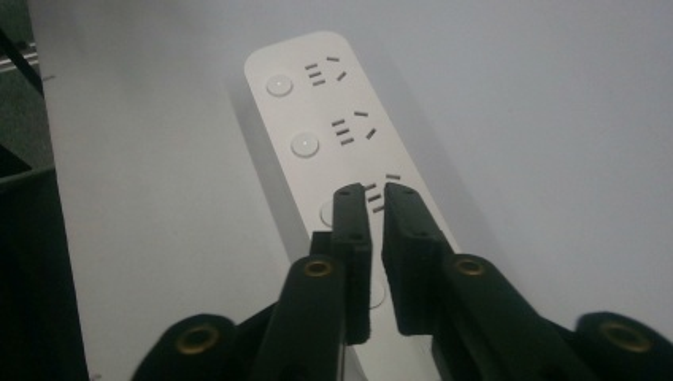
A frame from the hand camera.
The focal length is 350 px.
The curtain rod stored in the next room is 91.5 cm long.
1. Please tell me the depth of point (399,350) as seen from the camera. (Unit: meters) A rough figure will do.
0.15 m.
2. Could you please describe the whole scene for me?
A white power strip with round buttons and sockets lies on a pale, plain surface. The black fingers of a gripper reach in from the bottom and cover part of it. A darker area is visible beyond the surface's edge on the left.
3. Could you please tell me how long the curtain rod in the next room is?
91.5 cm
4. From this vantage point, how far off is the strip at (334,143)? (Unit: meters) A rough figure will do.
0.19 m.
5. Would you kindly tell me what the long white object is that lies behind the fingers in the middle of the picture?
A power strip
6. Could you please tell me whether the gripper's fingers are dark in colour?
Yes, the gripper's fingers are black.
7. Find the real distance, not the image one, between point (508,84) and point (103,223). (Unit: meters) A rough figure will do.
0.28 m.
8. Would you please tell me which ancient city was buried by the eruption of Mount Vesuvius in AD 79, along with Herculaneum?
Pompeii
9. Between the strip at (334,143) and point (338,84), how far is it? (Unit: meters) A rough figure will do.
0.04 m.
